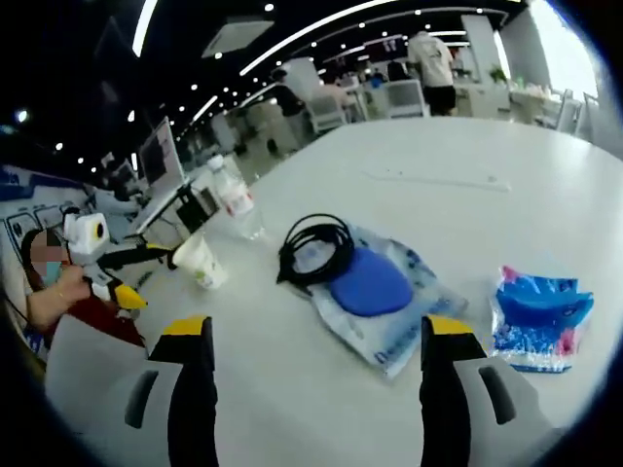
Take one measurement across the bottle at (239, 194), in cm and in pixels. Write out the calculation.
True size ~ 5.6 cm
Endpoints: (222, 204), (249, 189)
Size in pixels = sqrt((249 - 222)**2 + (204 - 189)**2) = 31 px
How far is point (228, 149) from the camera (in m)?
4.638
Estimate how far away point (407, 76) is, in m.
1.669
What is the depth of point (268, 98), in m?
3.826
